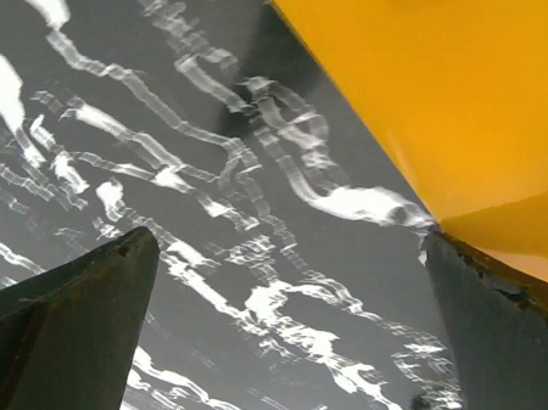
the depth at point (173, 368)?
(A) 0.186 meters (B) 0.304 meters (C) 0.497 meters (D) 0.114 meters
(B)
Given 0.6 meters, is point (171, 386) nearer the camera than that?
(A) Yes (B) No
(A)
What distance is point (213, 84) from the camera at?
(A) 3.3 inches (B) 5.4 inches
(B)
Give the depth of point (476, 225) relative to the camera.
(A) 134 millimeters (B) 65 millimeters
(A)
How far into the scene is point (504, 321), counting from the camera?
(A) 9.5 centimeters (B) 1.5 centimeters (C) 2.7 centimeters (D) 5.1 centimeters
(A)
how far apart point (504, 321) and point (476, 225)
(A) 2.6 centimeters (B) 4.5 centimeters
(B)
